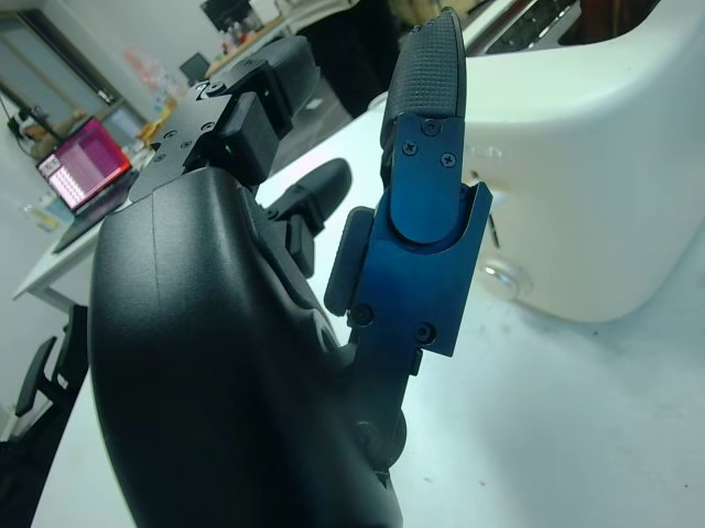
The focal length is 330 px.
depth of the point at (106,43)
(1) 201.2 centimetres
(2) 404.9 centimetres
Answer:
1
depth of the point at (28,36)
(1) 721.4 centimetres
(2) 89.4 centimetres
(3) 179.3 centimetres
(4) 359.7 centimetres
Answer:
3
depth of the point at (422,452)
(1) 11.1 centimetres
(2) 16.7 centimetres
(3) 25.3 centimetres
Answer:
2
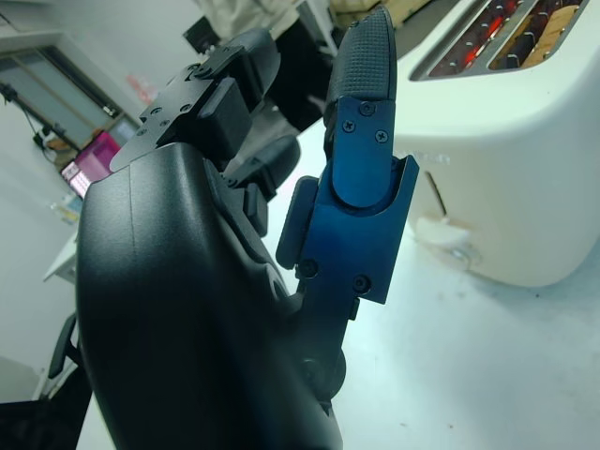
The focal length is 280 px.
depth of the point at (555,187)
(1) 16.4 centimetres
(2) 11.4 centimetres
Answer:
2
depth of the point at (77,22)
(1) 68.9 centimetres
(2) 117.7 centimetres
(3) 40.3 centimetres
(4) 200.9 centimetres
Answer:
4
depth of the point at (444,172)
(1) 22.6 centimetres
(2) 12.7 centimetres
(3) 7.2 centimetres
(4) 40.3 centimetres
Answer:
2
